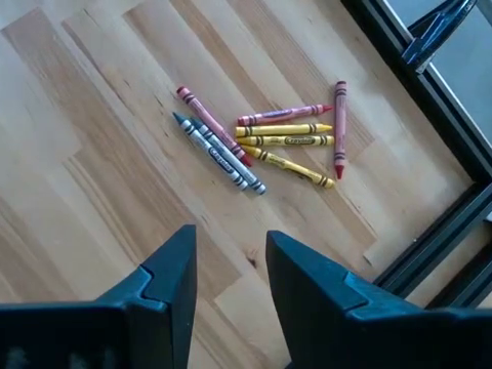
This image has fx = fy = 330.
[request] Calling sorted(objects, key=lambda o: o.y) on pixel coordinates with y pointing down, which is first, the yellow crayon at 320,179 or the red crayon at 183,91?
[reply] the red crayon
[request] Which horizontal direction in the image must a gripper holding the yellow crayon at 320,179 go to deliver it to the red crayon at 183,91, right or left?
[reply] left
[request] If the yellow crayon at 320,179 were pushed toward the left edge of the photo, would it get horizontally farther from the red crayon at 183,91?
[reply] no
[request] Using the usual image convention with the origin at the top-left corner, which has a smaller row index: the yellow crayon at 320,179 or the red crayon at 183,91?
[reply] the red crayon
